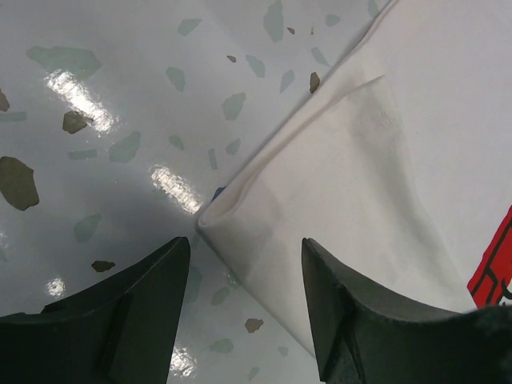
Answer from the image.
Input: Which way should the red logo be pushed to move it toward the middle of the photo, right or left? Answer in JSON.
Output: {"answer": "left"}
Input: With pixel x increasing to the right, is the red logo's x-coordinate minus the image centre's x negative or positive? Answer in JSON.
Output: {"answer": "positive"}
